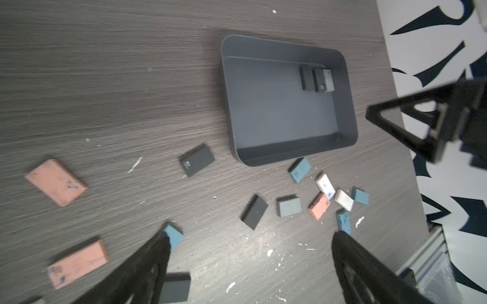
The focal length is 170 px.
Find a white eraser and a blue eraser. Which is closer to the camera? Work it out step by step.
White eraser: at (344, 200), depth ~ 36.3 cm
Blue eraser: at (301, 166), depth ~ 32.2 cm
Comparison: 32.2 < 36.3
Closer: blue eraser
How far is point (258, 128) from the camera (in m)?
0.300
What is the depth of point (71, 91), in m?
0.200
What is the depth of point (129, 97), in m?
0.226
